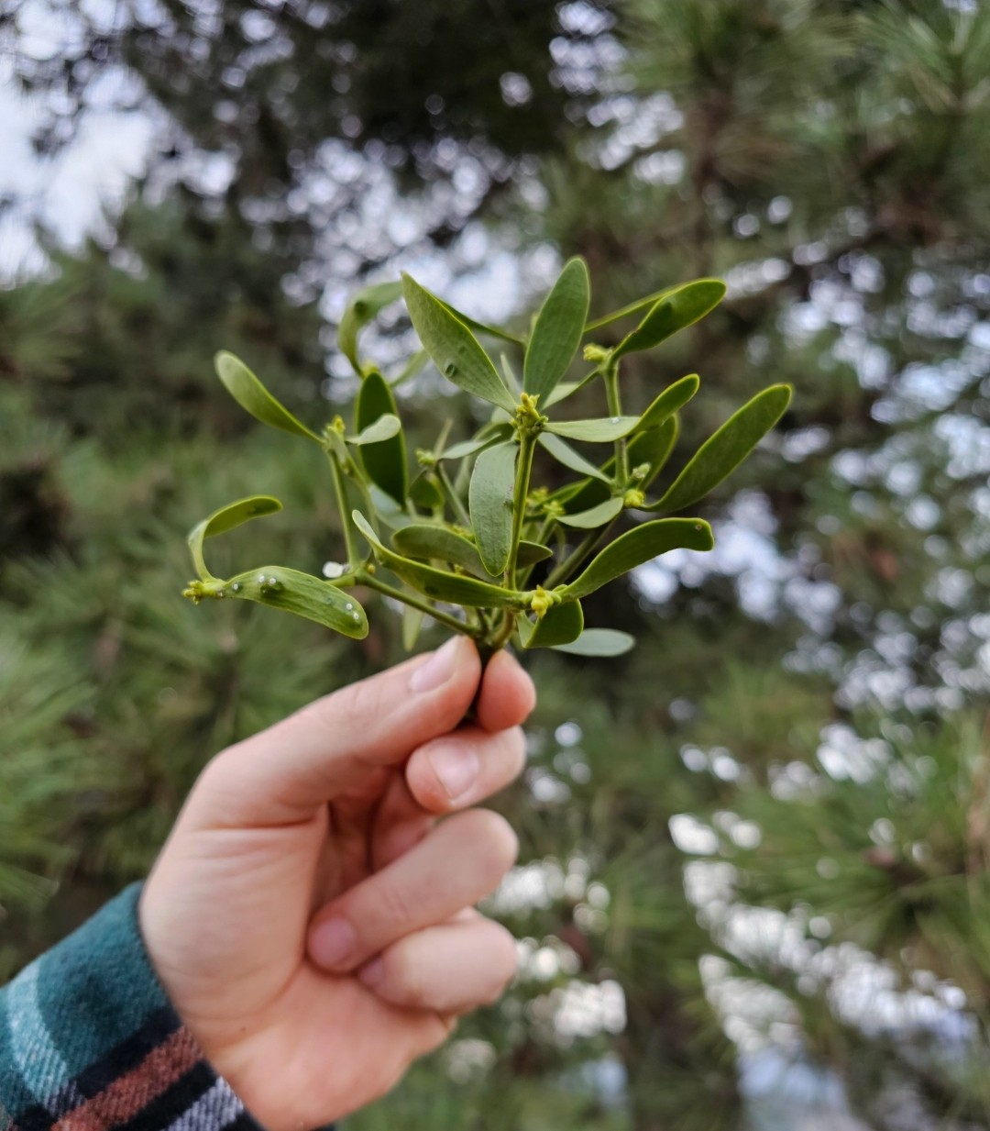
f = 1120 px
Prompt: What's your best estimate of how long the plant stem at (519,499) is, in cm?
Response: 3.8 cm.

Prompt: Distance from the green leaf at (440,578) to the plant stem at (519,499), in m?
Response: 0.021 m.

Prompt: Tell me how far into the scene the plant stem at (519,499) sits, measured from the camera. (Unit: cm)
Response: 21.1 cm.

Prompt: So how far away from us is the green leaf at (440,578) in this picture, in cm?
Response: 20.7 cm.

